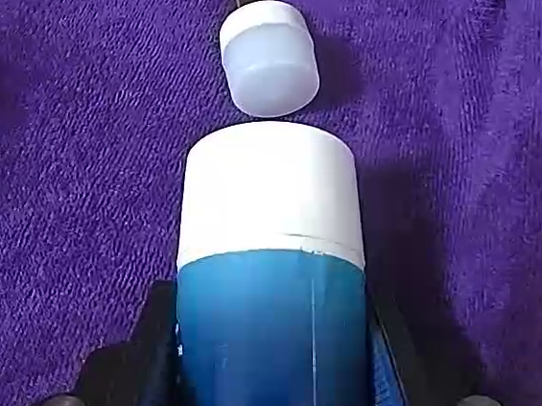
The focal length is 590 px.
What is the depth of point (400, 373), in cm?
8.2
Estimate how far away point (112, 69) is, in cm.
16.2
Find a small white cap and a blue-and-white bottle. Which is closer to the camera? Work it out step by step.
Small white cap: pixel (269, 59), depth ≈ 13.8 cm
Blue-and-white bottle: pixel (271, 322), depth ≈ 9.1 cm
Depths: 9.1 < 13.8
Closer: blue-and-white bottle
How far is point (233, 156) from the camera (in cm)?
10.9
